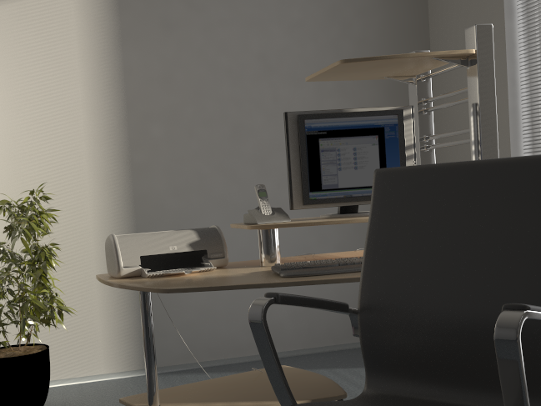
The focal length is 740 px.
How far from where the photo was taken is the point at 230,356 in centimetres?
441

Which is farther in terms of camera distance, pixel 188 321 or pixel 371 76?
pixel 188 321

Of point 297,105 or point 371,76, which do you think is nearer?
point 371,76

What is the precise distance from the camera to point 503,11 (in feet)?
13.2

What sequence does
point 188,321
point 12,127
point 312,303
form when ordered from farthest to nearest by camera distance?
point 188,321 → point 12,127 → point 312,303

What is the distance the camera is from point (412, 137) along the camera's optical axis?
2.95 metres

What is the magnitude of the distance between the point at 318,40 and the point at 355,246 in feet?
4.21

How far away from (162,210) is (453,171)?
276 centimetres

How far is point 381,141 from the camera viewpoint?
115 inches

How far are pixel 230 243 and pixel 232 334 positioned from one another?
0.55 meters

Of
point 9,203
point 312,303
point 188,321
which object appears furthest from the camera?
point 188,321

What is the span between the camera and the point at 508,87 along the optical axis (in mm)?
4030

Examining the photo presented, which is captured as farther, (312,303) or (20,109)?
(20,109)

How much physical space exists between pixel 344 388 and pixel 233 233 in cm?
121

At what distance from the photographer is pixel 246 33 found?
4448 mm

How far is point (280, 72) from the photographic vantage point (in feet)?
14.8

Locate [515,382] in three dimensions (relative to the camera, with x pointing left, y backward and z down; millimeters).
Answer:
(-408, -1230, 299)

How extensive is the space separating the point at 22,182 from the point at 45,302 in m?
0.75

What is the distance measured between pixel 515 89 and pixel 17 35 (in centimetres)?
272

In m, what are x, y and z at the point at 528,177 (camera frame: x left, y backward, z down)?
(-0.56, -1.63, -0.06)

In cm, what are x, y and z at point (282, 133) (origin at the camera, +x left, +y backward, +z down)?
(-7, -451, -42)

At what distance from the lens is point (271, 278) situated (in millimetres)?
2342

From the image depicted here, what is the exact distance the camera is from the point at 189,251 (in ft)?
9.32
